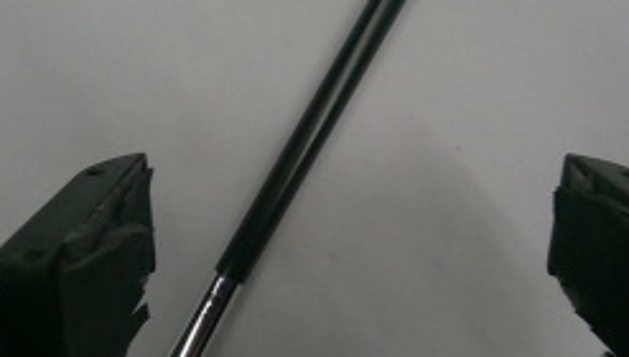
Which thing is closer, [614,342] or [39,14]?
[614,342]

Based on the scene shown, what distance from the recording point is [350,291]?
0.129m

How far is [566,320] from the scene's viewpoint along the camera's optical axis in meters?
0.130

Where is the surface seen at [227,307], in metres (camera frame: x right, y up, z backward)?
(-0.020, -0.030, -0.128)

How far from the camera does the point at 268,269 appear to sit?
5.07 inches

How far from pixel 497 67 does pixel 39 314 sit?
0.108 metres

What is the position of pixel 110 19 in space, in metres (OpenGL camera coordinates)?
(-0.048, 0.038, -0.128)

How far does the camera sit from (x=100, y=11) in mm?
128

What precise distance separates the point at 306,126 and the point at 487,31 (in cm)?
4.8

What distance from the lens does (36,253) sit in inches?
2.61

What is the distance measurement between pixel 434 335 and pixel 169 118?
79 millimetres

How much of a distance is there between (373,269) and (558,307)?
0.044 m

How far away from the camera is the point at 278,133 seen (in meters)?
0.129

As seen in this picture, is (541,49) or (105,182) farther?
(541,49)

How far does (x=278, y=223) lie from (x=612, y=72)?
0.086 metres

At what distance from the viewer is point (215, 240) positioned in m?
0.128

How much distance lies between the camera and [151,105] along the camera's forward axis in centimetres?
12.8

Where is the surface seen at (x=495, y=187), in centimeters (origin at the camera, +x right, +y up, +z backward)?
(4.2, -0.2, -13.0)

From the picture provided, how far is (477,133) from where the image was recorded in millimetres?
130

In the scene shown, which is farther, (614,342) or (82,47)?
(82,47)

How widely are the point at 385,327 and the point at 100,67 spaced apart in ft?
0.295
